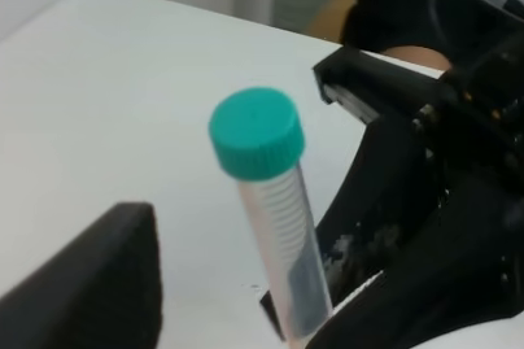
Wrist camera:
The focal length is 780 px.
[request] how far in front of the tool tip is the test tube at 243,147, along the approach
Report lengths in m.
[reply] 0.03 metres
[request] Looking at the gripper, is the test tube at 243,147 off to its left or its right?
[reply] left
